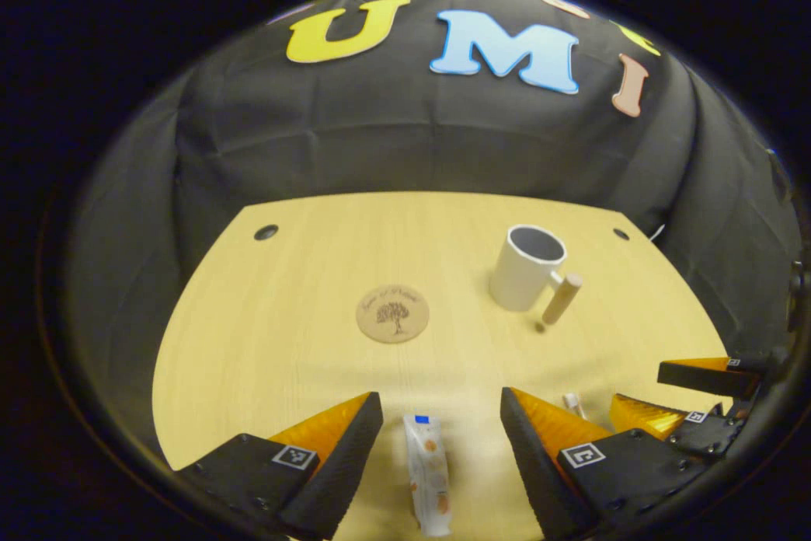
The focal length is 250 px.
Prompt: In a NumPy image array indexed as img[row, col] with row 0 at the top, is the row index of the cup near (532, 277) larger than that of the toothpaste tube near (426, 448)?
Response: No

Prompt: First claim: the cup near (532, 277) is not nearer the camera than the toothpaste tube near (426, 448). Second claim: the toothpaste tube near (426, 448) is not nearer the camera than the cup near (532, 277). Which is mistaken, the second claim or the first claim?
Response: The second claim

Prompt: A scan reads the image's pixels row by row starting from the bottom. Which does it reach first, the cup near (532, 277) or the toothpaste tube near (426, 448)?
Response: The toothpaste tube

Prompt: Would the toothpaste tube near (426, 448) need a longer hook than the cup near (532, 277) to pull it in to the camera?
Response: No

